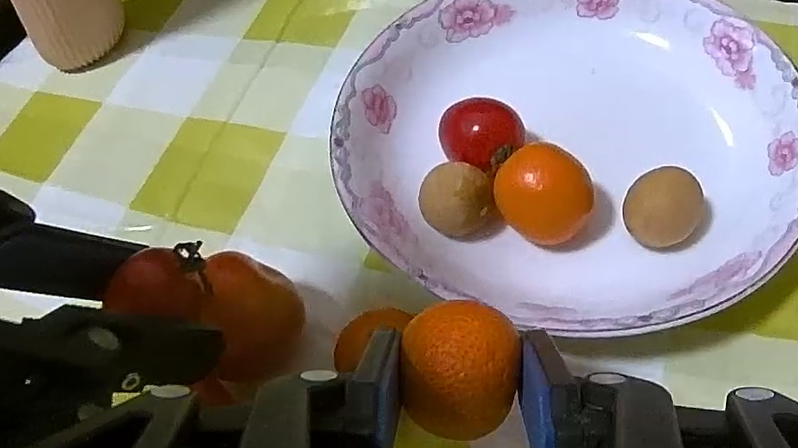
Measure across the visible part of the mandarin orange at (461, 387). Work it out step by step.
True size ≈ 2.9 cm
Opposite edges: (461, 300), (461, 441)
Size in the image = 441 - 300 = 141 px
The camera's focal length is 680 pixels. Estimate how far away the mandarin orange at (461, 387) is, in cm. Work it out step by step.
Distance from the camera = focal length × true size / size in the image = 680 × 2.9 / 141 = 14.0 cm
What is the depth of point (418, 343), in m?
0.134
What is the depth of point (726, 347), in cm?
21.4
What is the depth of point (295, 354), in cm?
22.3
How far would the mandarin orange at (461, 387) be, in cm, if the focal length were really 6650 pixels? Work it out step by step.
Distance from the camera = focal length × true size / size in the image = 6650 × 2.9 / 141 = 136.8 cm
